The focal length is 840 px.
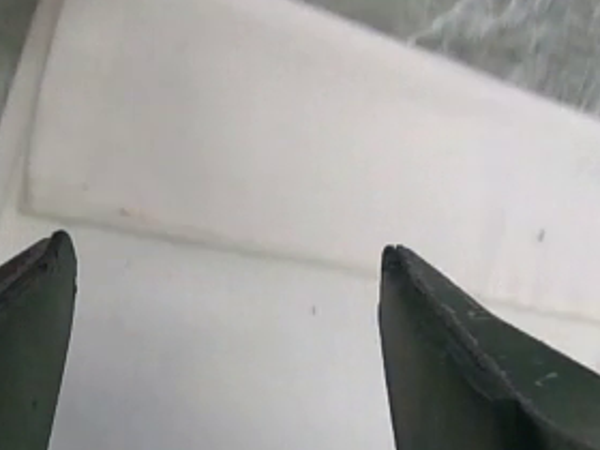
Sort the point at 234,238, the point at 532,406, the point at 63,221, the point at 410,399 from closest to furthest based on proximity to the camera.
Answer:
the point at 532,406 < the point at 410,399 < the point at 63,221 < the point at 234,238

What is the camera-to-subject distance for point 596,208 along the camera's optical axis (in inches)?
15.51

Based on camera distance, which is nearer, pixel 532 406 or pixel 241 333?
pixel 532 406

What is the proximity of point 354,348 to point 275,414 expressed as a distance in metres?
0.041

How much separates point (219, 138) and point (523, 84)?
0.150 meters

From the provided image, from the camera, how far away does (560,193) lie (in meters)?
0.384

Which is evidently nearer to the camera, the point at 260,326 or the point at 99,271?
the point at 99,271

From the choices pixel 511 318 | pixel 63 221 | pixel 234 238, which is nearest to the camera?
pixel 63 221

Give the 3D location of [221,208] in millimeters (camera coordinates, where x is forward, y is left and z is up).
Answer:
(309, 29, 6)

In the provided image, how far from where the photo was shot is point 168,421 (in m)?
0.300

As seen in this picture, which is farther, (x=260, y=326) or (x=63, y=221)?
(x=260, y=326)

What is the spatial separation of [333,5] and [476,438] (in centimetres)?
26.7

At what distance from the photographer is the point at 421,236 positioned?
34.9cm

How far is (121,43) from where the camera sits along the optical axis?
0.953 ft

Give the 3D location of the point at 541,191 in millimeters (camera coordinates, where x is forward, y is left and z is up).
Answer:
(379, -107, 15)

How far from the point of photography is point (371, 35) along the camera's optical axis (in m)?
0.339

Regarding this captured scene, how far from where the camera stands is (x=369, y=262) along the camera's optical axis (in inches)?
13.30

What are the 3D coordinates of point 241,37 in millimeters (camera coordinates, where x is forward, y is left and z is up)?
(312, 22, 71)

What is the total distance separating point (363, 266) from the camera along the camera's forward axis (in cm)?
33.7

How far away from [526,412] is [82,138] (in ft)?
0.759

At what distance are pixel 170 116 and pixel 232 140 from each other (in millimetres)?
25

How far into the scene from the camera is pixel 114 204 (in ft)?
0.952

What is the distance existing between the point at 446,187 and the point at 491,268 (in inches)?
1.62
